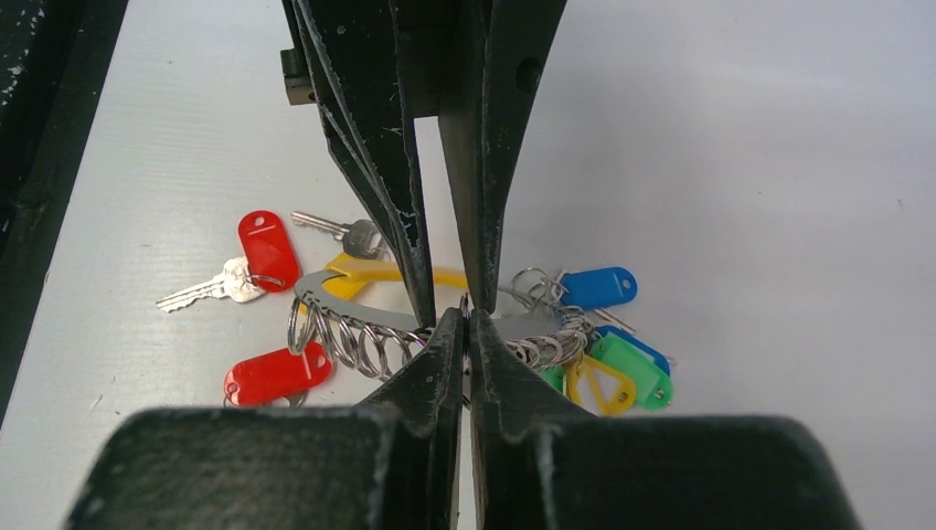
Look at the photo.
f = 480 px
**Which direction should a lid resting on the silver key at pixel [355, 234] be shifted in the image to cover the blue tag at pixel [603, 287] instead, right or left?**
Right.

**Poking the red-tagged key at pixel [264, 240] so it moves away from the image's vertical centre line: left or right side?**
Right.

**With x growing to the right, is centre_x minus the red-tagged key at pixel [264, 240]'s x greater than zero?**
Yes.

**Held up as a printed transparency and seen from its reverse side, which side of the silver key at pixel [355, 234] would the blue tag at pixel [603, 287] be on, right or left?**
Left.

